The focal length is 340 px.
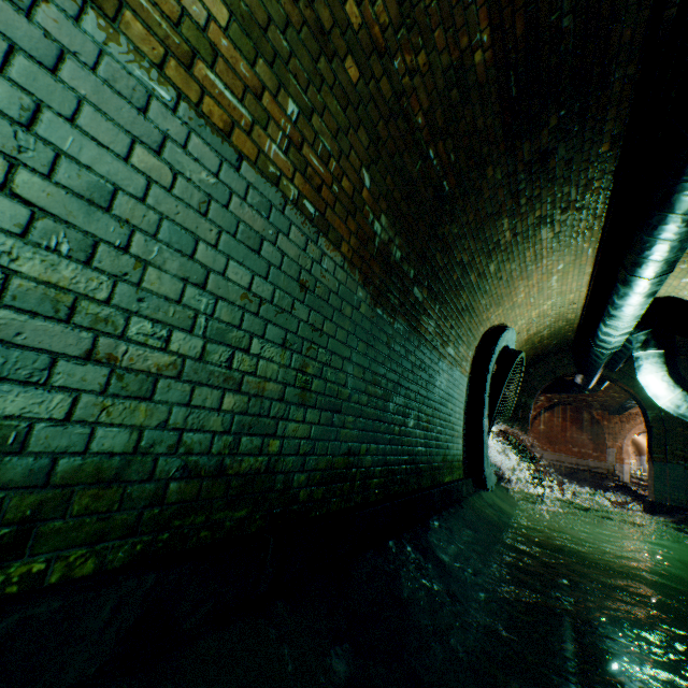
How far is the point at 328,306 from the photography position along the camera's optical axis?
2168 mm

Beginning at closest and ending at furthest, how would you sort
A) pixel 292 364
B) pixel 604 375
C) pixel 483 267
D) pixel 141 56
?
pixel 141 56 < pixel 292 364 < pixel 483 267 < pixel 604 375

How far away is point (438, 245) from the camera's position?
373 centimetres

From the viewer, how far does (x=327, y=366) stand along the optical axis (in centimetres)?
219

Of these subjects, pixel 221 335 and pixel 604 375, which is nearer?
pixel 221 335

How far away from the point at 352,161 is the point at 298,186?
1.98 feet

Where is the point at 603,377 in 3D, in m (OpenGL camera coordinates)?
(8.66, -1.13, -11.47)

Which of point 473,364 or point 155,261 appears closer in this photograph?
point 155,261

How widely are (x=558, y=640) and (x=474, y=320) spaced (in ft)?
13.8

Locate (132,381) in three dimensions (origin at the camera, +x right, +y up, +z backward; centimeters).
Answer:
(-72, -13, -117)

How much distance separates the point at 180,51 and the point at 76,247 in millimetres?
833

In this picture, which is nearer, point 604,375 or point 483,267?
point 483,267

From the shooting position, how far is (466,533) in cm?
387

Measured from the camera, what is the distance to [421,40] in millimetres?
2332

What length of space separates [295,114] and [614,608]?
16.2 feet

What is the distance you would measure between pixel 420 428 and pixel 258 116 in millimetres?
3291

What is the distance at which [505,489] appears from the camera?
8.42m

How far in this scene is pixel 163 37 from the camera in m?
1.20

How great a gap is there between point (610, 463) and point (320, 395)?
81.9 feet

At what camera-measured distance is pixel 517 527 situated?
5293 millimetres

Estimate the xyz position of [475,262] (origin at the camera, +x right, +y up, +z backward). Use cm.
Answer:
(181, 112, -474)

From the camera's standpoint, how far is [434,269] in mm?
3822

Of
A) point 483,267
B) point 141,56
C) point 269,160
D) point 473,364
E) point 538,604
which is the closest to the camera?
point 141,56
